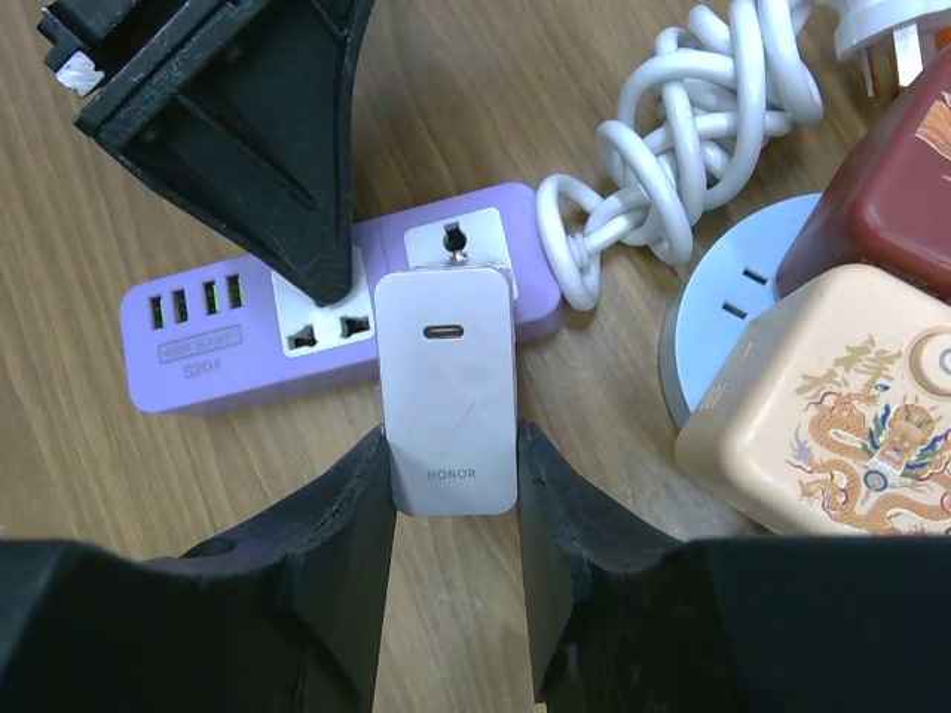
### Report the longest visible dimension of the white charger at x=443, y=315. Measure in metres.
0.057 m

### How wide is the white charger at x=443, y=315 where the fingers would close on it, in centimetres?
3.0 cm

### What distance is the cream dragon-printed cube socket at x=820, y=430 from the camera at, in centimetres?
11.5 cm

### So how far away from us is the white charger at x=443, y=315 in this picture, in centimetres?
12.8 cm

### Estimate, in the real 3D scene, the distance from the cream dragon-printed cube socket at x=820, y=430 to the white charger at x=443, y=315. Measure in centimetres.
8.0 cm

